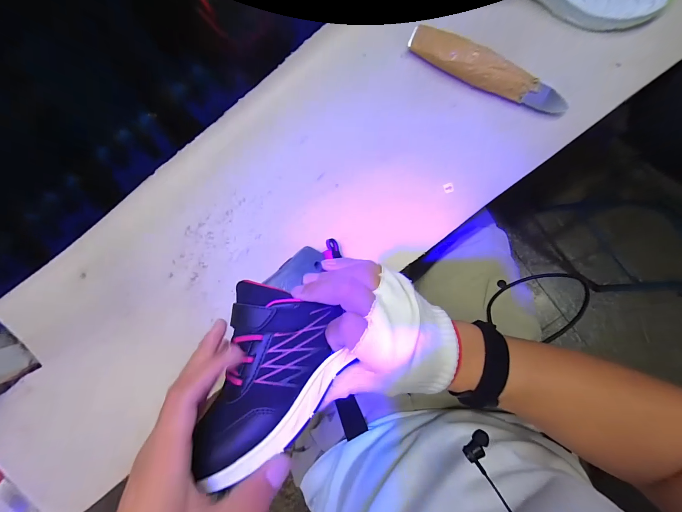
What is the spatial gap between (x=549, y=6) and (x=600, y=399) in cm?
38.0

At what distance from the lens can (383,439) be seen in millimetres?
356

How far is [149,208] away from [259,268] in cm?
14.7

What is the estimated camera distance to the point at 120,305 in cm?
35.5

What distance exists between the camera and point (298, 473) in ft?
1.434

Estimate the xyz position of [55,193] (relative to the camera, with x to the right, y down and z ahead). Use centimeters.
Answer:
(-40.4, -8.9, 41.8)

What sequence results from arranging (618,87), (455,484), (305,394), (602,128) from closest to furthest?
1. (305,394)
2. (455,484)
3. (618,87)
4. (602,128)

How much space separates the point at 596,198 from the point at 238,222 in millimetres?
1089

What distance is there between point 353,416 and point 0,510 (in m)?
0.437

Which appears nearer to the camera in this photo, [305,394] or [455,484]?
[305,394]

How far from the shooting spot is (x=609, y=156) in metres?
0.816

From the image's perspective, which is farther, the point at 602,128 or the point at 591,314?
the point at 591,314

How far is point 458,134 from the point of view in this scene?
307 mm

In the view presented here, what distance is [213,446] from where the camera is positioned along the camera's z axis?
0.214m

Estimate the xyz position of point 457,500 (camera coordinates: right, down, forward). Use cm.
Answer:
(9.7, 20.4, 24.8)

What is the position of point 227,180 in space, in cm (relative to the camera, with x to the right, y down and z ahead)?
(-12.7, -8.5, 33.1)

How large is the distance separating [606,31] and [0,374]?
2.383 ft

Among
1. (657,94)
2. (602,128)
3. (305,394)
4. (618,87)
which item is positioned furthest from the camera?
(657,94)

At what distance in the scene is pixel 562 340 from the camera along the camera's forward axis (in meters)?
1.036

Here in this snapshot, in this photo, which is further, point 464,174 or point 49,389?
point 49,389

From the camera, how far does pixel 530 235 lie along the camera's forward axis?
0.983m

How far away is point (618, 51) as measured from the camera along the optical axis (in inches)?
11.63

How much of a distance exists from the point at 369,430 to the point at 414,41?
1.494 ft
